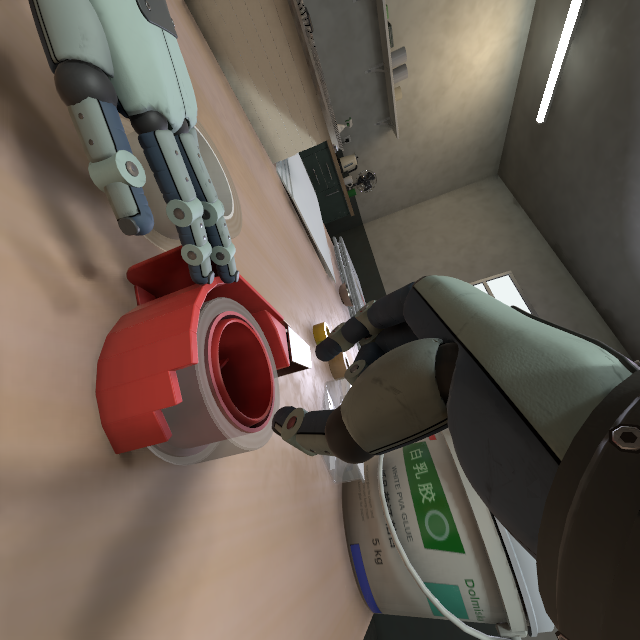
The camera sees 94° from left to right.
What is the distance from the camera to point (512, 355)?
0.205 ft

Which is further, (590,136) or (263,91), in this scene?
(590,136)

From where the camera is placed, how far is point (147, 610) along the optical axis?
14.2 cm

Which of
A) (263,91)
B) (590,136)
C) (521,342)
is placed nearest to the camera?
(521,342)

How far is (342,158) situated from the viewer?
3.467 meters

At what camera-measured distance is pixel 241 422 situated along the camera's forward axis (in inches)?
6.95

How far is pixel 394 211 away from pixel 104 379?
4888mm

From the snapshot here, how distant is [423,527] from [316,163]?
3257mm

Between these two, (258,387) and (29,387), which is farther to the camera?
(258,387)

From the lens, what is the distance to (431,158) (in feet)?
12.730

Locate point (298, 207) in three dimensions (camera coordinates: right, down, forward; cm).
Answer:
(-5.7, -29.9, 79.0)

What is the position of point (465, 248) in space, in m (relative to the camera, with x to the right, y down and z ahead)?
(1.926, -0.946, 3.935)

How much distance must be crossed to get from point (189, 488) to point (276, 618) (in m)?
0.140

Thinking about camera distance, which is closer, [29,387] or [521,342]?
[521,342]

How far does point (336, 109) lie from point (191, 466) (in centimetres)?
381.6

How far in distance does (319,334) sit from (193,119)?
471 millimetres

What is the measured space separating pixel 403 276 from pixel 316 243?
3.377 m

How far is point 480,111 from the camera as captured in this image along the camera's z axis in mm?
3457

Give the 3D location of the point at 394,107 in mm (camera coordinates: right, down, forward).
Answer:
(761, -2171, 3037)

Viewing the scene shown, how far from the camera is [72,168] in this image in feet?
0.579

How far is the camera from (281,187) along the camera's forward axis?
74.4cm

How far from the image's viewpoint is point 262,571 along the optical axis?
0.758 ft

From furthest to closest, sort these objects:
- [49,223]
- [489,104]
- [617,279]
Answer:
[489,104], [617,279], [49,223]
